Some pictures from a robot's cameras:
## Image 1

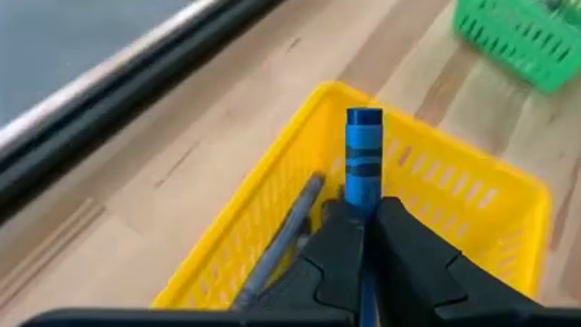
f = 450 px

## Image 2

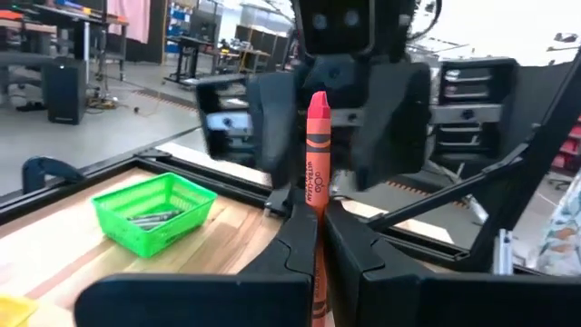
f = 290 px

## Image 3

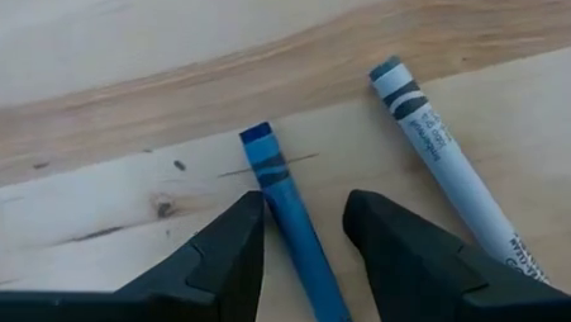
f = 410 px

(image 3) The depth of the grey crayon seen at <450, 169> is 8.8 cm.
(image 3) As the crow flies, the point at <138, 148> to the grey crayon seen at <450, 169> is 7.6 cm.
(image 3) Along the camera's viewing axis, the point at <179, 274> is 6.3 cm out.
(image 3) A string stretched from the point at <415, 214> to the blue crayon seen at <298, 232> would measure 2.7 cm.
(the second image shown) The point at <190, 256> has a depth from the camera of 42.9 cm.
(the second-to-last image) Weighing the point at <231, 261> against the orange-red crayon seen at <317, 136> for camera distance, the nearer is the orange-red crayon seen at <317, 136>.
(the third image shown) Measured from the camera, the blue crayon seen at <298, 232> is 9.6 cm away.
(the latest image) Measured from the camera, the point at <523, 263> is 8.8 cm away.
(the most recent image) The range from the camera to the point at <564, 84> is 8.7 cm.
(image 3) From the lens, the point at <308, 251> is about 9.6 cm away.
